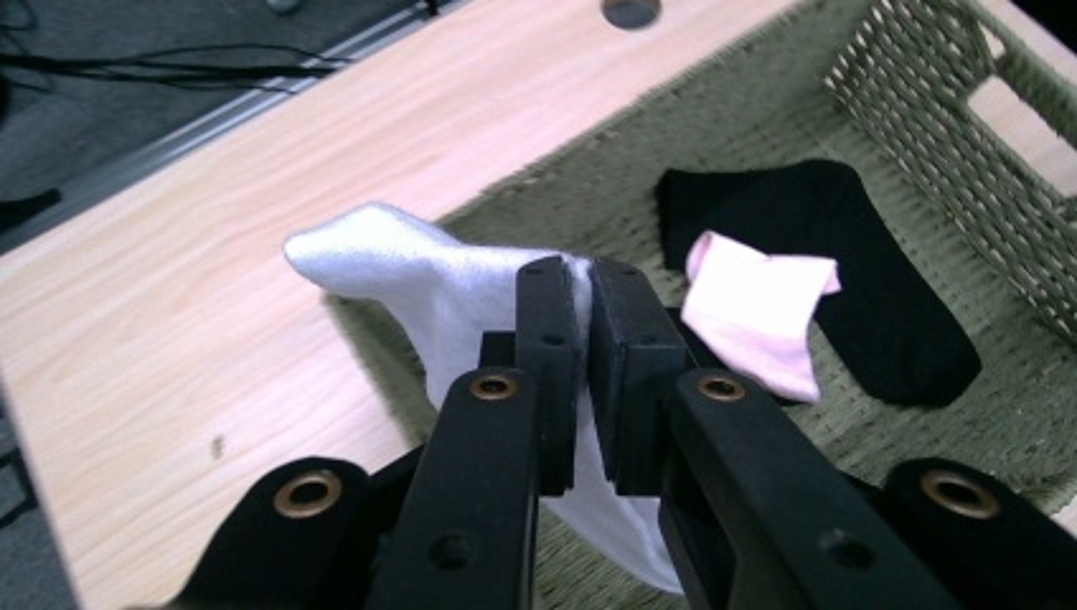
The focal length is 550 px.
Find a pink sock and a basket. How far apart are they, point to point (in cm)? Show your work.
Pink sock: at (760, 308), depth ≈ 35.6 cm
Basket: at (966, 153), depth ≈ 34.8 cm
Offset across the image ≈ 16.2 cm
Depth offset = 35.6 - 34.8 = 0.8 cm
Total distance = √(offset across the image² + depth offset²) = √(16.2² + 0.8²) = 16.2 cm
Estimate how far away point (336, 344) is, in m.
0.382
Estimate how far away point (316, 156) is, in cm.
42.6
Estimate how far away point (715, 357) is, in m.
0.346
